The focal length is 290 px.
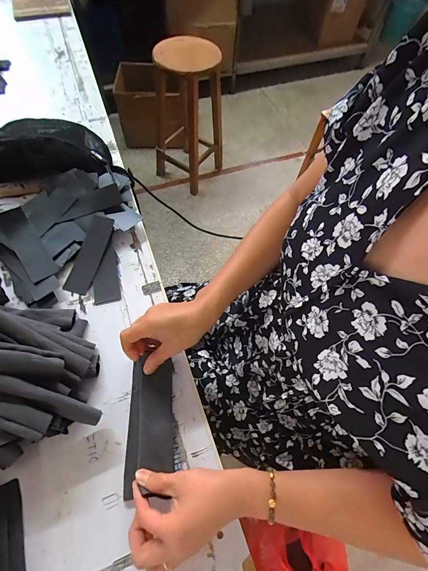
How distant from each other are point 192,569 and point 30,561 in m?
0.191

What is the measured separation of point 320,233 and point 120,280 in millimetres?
366

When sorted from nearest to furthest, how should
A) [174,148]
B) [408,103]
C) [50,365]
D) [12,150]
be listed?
1. [408,103]
2. [50,365]
3. [12,150]
4. [174,148]

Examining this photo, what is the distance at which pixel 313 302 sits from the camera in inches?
10.59

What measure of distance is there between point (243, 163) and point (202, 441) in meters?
1.774

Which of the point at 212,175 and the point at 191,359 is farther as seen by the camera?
the point at 212,175

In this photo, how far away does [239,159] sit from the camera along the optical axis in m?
1.833

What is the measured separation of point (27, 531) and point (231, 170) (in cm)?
181.0

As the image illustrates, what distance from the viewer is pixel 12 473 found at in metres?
0.376

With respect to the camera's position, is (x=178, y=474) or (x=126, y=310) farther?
(x=126, y=310)

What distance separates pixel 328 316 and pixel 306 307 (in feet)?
0.086

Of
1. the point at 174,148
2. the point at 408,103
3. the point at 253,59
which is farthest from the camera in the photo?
the point at 253,59

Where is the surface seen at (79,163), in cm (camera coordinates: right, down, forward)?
(-26.7, -24.1, 56.5)

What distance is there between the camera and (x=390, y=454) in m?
0.210

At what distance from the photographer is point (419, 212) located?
0.188 meters

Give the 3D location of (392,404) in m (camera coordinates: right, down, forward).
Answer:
(0.131, 0.087, 0.209)

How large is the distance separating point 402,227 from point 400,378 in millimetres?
106

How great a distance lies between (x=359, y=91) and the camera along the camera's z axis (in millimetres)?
285

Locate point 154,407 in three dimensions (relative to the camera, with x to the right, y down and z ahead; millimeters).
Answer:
(-84, 172, 404)

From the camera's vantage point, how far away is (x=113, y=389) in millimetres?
430

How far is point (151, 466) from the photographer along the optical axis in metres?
0.370

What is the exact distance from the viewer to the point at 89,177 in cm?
56.7

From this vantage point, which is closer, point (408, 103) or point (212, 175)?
point (408, 103)
